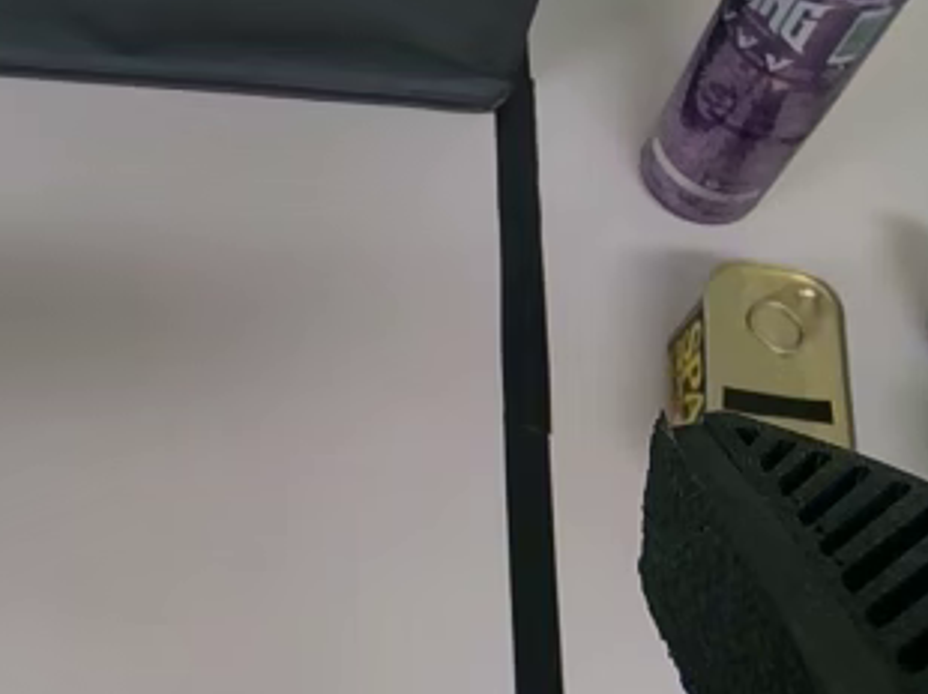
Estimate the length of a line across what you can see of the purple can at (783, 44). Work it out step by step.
Actual size ≈ 5.4 cm
Edge pixels: (723, 1), (842, 86)
Size in pixels = √((842 − 723)² + (86 − 1)²) = 146 px
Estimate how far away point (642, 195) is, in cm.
52.7
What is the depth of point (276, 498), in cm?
45.3
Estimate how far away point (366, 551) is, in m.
0.447
